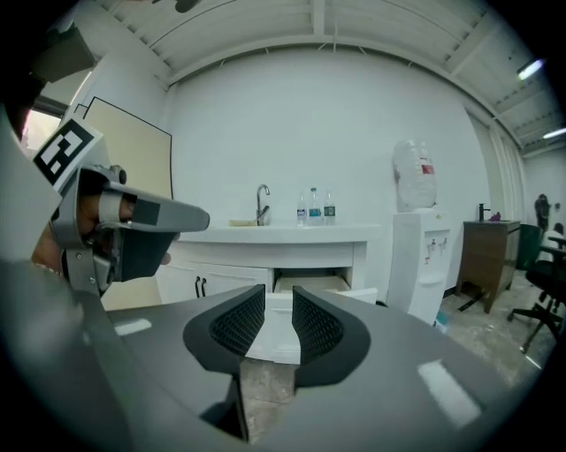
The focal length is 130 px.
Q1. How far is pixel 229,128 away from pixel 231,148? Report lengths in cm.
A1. 21.2 cm.

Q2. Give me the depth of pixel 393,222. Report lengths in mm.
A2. 774 mm.

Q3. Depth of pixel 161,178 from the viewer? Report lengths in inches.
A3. 37.8 in.

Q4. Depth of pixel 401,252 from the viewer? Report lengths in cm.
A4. 68.9 cm.

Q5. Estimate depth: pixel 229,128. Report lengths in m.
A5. 0.943 m.

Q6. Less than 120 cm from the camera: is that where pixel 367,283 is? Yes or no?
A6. Yes.

